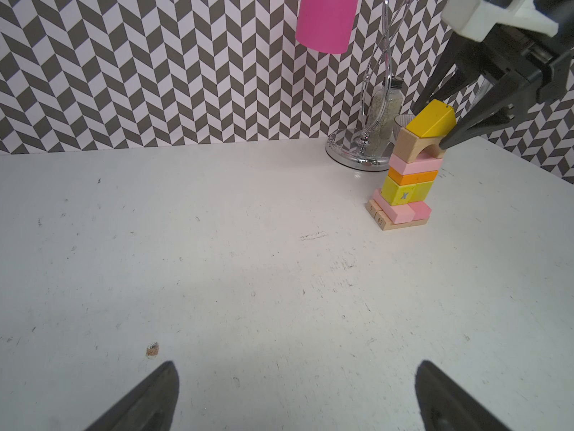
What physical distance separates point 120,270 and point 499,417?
36.8 cm

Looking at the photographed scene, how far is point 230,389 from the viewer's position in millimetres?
180

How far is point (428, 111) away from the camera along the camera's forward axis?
0.290m

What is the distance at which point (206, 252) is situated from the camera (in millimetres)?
284

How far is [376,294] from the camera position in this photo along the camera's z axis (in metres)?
0.258

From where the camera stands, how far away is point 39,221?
303 millimetres

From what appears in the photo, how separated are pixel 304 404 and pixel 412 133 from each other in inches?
11.37

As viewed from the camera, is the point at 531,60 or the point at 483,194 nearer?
the point at 531,60

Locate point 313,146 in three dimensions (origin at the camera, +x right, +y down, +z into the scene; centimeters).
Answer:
(6.2, -13.8, 53.8)

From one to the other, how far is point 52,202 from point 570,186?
0.920 metres

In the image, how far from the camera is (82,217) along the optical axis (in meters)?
0.314

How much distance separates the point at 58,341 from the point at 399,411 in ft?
0.929

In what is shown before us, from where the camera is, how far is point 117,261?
0.870ft

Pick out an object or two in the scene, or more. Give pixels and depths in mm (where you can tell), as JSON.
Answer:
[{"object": "tan arch", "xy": [410, 144], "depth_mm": 294}, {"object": "glass bottle", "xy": [383, 112]}, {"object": "tower", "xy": [406, 187], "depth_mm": 323}]

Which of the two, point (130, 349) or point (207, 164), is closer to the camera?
point (130, 349)

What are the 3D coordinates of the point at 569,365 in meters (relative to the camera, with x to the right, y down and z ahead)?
(0.270, 0.133, 0.210)

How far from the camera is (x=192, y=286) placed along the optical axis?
0.813 ft
